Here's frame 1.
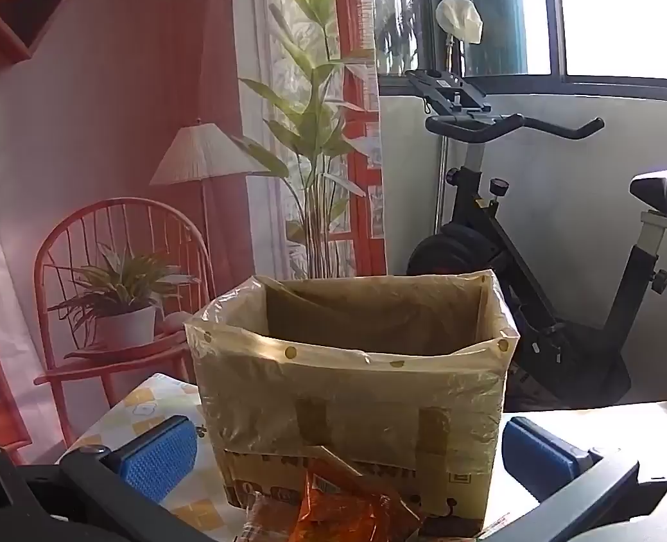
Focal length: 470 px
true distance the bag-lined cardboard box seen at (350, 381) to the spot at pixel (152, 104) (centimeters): 78.5
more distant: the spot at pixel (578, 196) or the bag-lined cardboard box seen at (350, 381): spot at pixel (578, 196)
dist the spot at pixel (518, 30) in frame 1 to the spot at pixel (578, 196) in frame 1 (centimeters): 69.3
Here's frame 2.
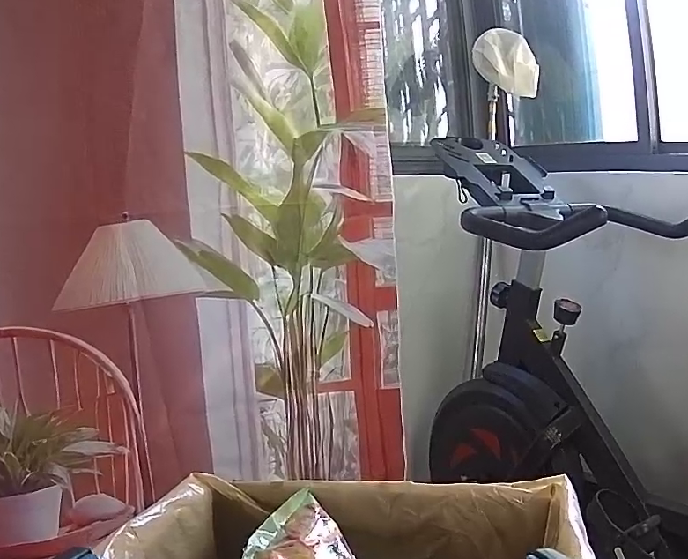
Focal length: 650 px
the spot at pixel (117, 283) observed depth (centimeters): 92.6
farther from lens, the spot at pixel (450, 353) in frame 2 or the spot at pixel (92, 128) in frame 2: spot at pixel (450, 353) in frame 2
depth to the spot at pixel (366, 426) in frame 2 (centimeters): 118.3
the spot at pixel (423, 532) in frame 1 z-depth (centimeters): 43.2
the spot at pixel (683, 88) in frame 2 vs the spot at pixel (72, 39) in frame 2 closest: spot at pixel (72, 39) in frame 2
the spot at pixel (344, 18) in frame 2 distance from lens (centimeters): 110.5
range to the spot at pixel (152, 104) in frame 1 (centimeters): 91.0
